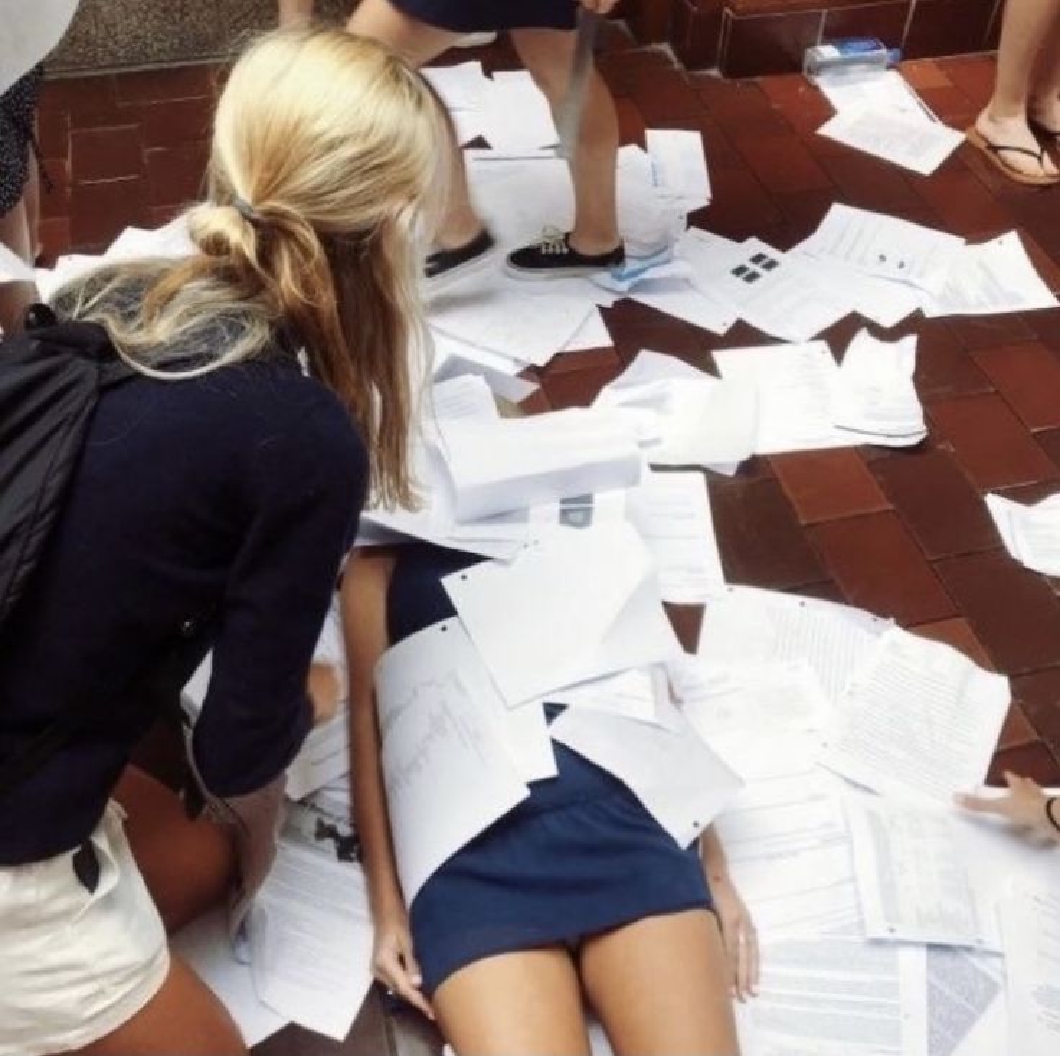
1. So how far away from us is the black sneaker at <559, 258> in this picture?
3.48 meters
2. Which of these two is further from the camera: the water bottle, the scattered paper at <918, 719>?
the water bottle
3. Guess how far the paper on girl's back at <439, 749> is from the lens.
2.53 meters
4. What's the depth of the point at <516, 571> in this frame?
2.65 meters
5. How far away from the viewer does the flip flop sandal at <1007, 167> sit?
3.82 meters
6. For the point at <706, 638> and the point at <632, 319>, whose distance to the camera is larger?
the point at <632, 319>
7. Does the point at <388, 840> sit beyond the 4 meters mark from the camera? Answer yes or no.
no
